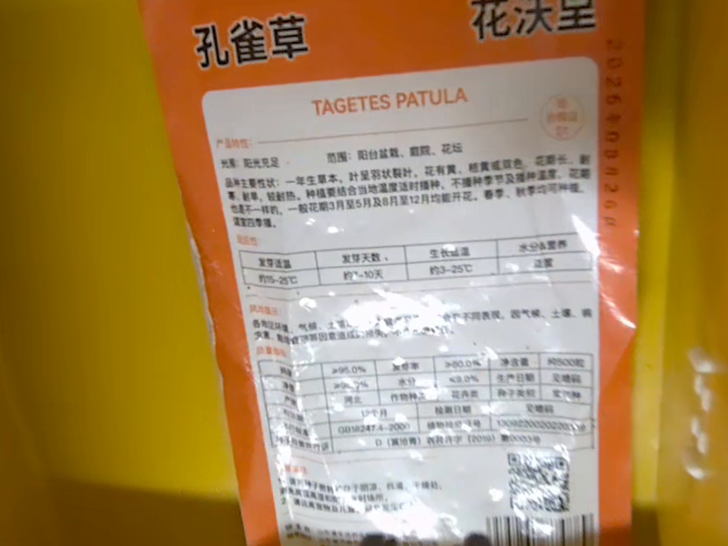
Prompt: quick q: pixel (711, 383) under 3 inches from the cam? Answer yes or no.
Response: No

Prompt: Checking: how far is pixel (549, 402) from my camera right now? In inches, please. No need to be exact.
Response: 6 inches

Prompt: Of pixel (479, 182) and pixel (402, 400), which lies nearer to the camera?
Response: Pixel (479, 182)

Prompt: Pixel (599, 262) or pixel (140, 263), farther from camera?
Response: Pixel (140, 263)

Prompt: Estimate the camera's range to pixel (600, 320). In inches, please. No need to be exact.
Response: 6 inches

